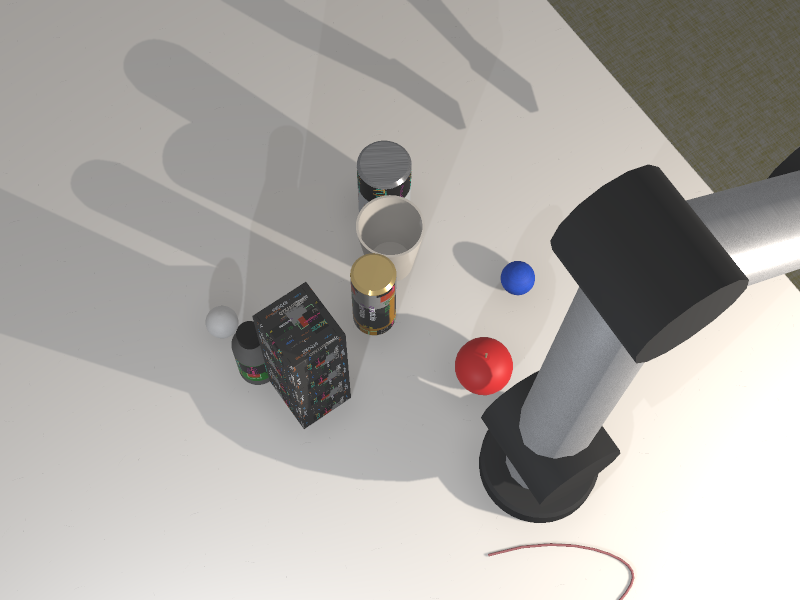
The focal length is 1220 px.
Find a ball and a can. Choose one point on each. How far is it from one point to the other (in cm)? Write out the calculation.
Ball: at (221, 322), depth ≈ 147.1 cm
Can: at (373, 293), depth ≈ 138.6 cm
Offset in the image plane ≈ 18.8 cm
Depth offset = 147.1 - 138.6 = 8.5 cm
Distance = √(offset in the image plane² + depth offset²) = √(18.8² + 8.5²) = 20.6 cm
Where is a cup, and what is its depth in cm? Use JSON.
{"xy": [391, 231], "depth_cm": 153.1}
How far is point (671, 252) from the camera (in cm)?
89.9
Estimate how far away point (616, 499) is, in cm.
143.1
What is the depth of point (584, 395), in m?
1.108
